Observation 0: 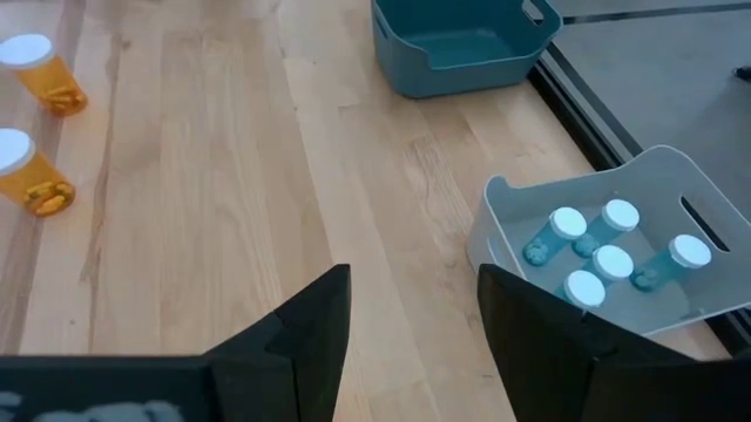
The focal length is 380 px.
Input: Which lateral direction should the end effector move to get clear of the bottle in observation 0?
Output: left
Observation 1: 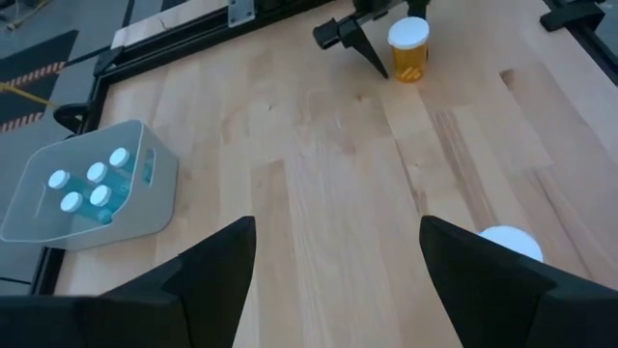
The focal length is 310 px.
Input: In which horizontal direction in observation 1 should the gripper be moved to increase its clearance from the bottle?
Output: right
